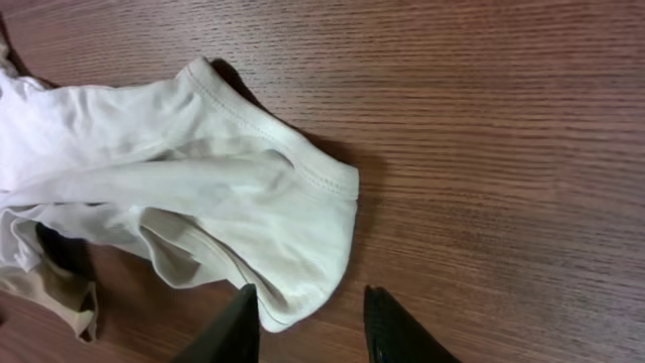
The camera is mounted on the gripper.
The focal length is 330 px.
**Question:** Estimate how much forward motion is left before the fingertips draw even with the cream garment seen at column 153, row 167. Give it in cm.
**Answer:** 11.2 cm.

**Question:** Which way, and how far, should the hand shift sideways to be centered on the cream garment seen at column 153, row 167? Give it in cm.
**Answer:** 10.2 cm left.

